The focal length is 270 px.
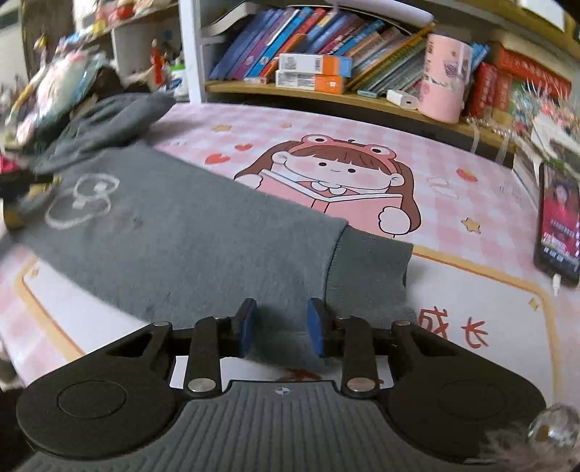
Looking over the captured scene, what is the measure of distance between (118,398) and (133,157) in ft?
1.214

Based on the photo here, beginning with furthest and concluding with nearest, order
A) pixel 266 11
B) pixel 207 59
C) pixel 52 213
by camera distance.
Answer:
pixel 207 59 → pixel 266 11 → pixel 52 213

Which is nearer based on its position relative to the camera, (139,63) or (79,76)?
(79,76)

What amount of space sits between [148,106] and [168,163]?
170mm

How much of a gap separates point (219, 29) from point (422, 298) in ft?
2.183

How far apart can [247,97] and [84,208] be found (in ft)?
1.611

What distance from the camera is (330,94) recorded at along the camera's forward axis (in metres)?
0.478

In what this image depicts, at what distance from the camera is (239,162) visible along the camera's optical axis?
33.1cm

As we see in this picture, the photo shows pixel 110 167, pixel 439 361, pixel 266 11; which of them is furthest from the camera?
pixel 266 11

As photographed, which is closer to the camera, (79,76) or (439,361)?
(439,361)

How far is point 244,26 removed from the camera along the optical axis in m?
0.503

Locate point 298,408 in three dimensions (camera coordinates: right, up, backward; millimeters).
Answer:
(4, -35, -49)

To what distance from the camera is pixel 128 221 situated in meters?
0.237

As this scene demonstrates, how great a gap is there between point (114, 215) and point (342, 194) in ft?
0.795

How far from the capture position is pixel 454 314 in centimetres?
16.6

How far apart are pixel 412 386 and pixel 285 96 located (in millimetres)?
636

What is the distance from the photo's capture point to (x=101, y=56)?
1.701ft

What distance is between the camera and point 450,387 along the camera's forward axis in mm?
48

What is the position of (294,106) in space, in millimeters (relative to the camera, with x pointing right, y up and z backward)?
(31, 312, -570)

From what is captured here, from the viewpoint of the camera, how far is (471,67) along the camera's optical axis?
1.145 feet

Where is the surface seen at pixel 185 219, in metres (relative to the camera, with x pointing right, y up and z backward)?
(-0.085, 0.020, -0.231)

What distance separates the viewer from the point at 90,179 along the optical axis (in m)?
0.295

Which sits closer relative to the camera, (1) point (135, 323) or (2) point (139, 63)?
(1) point (135, 323)
